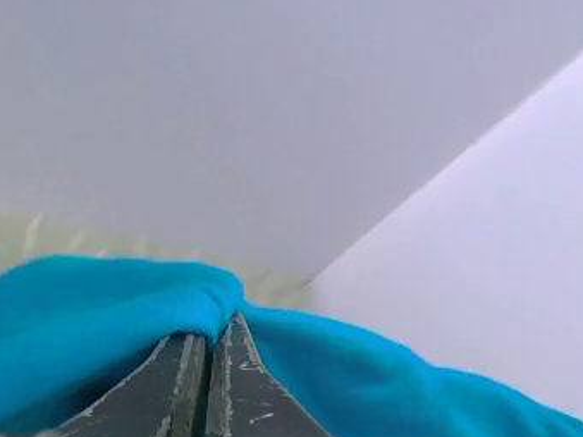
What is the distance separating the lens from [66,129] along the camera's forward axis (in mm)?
710

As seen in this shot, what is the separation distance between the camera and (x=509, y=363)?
0.897 m

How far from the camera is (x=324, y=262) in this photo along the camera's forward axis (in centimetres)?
112.3

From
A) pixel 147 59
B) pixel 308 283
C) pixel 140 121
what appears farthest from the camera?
pixel 308 283

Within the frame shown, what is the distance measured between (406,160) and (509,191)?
5.78 inches

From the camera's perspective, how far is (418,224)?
1036mm

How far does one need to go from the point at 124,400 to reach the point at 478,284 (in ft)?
2.981

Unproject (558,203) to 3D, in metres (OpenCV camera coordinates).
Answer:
(0.347, -0.018, 0.905)

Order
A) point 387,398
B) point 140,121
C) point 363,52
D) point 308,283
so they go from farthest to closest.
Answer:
point 308,283 → point 363,52 → point 140,121 → point 387,398

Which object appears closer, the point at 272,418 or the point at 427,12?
the point at 272,418

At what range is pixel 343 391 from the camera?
16.8 centimetres

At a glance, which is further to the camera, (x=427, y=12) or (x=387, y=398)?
(x=427, y=12)

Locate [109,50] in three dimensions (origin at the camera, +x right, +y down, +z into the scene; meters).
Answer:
(-0.179, -0.164, 0.654)

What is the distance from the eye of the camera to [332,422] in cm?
16.9

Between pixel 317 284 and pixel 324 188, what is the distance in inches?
9.27

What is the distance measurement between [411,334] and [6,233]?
584 millimetres

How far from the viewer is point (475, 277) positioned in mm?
957

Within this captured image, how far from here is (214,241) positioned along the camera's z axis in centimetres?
96.8

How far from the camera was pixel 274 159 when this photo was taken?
2.860 ft

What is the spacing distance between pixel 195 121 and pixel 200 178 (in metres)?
0.101

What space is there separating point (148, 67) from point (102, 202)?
20.5cm

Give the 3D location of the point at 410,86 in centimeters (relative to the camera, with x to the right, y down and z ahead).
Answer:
(14.7, -16.4, 86.0)
